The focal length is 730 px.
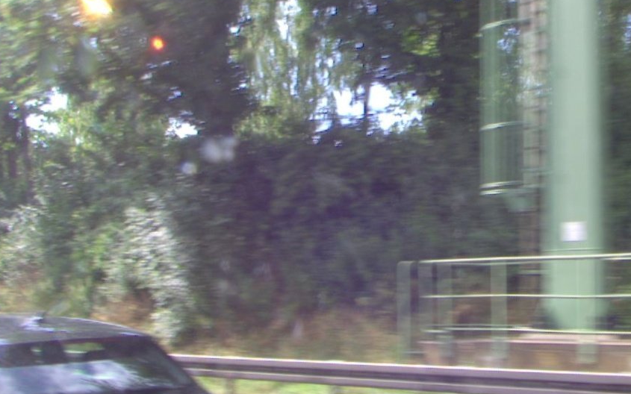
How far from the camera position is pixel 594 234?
31.8 feet

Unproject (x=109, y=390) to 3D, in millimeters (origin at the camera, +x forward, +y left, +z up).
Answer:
(3592, 992, -902)

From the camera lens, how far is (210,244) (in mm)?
16291

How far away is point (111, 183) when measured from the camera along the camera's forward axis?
74.3 feet

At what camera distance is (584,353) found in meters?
9.04

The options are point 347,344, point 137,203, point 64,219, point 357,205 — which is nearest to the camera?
point 347,344

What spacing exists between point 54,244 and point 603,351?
59.7 feet

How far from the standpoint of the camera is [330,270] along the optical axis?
49.6ft

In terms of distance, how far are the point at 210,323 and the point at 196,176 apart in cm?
364

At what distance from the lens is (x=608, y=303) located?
32.2 feet

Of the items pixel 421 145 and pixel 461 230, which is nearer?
pixel 461 230

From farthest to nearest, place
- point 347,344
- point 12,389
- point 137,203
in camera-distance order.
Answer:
point 137,203, point 347,344, point 12,389

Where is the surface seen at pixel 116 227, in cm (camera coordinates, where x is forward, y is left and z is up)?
(2051, 528, -84)

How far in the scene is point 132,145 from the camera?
25437 millimetres

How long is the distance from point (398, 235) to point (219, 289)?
4131mm

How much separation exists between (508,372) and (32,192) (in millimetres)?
23166

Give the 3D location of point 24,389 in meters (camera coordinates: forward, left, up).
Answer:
(3.23, 1.24, -0.80)

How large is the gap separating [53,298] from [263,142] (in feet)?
23.0

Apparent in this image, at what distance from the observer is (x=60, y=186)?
27.1m

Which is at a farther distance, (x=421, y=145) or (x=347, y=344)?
(x=421, y=145)

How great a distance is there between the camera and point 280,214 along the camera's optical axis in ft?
55.4

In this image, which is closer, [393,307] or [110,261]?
[393,307]

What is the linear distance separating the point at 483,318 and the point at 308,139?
6.66 metres
